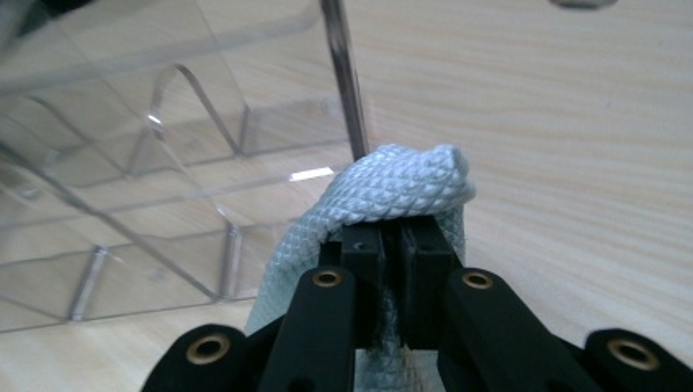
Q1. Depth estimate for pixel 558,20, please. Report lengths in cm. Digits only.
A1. 26.6

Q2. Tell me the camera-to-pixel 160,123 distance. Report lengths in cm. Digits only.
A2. 27.4

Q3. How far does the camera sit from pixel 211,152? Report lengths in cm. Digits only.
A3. 24.2

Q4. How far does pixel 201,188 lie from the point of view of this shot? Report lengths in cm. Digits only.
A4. 22.2

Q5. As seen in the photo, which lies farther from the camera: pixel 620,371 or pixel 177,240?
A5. pixel 177,240

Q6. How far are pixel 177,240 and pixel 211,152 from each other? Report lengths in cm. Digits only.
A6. 6.9

